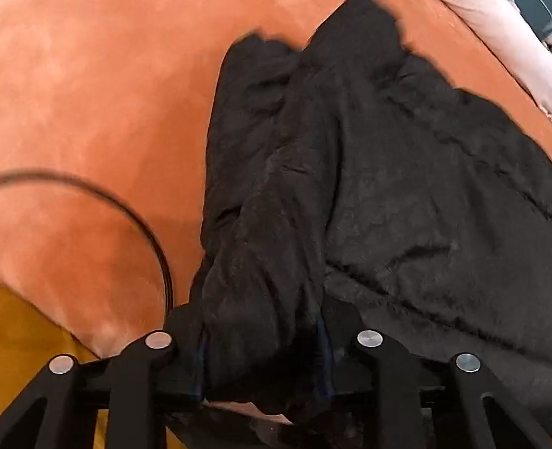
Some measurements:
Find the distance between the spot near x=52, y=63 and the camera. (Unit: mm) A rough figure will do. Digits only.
190
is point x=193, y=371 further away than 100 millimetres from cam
No
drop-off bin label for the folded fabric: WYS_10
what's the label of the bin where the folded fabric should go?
bin WYS_10
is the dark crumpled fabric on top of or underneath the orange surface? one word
on
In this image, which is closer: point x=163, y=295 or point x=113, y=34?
point x=163, y=295
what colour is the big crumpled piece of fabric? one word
black
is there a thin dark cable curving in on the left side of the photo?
yes, a thin dark cable curves in from the left.
